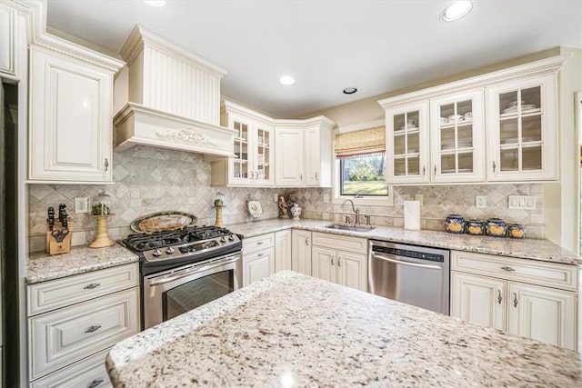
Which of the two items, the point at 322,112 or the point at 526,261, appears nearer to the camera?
the point at 526,261

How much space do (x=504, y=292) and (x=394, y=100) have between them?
195cm

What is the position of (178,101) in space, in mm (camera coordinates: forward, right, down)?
(2070, -995, -822)

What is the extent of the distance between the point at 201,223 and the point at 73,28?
1.92 meters

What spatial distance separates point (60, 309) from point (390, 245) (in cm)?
243

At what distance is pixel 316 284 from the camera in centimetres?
102

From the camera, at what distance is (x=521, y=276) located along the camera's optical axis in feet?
5.45

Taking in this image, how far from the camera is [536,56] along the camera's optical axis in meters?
2.09

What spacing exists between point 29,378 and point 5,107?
1400 millimetres

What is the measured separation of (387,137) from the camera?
2598 mm

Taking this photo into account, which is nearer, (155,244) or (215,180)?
(155,244)

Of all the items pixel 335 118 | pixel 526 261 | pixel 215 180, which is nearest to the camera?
pixel 526 261

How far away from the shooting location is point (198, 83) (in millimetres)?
2203

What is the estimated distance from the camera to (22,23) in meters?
1.22

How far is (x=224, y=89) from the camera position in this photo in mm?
2848

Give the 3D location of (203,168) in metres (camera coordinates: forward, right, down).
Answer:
(2.69, -1.01, -0.29)

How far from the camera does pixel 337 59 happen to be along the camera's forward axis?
2.19m

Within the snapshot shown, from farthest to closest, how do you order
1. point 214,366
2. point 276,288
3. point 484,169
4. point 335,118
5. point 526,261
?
point 335,118
point 484,169
point 526,261
point 276,288
point 214,366

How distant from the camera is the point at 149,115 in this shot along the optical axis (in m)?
1.77

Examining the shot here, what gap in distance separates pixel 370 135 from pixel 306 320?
8.94 ft

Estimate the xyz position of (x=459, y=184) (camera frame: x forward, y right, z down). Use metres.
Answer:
(2.34, 1.69, -0.09)

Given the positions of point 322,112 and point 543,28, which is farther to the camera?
point 322,112

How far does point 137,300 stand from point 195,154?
1.54 meters
